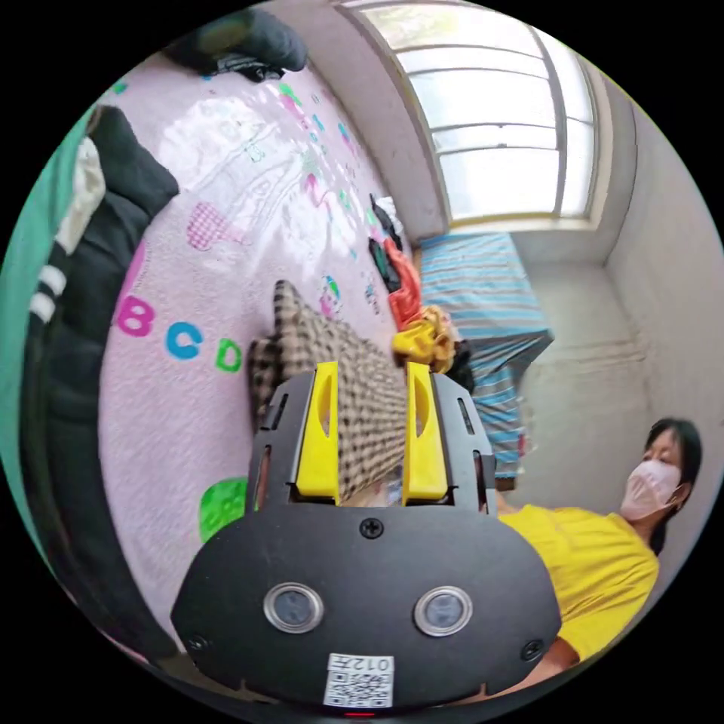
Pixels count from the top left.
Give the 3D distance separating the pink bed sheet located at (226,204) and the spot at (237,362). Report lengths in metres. 0.223
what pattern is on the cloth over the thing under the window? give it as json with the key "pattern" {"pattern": "stripes"}
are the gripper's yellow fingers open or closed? open, with a gap
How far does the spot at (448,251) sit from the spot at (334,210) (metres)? 1.445
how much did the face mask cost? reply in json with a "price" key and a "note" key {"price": null, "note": "can't tell the price from a photo"}
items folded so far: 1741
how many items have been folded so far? 1741 items have been folded so far.
